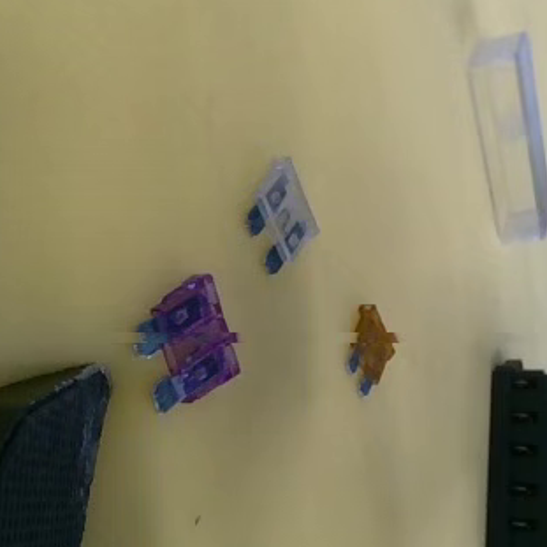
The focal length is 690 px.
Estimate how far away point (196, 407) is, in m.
0.116
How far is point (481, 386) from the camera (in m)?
0.301
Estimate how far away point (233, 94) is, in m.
0.132
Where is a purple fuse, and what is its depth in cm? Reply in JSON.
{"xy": [187, 328], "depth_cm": 11.2}
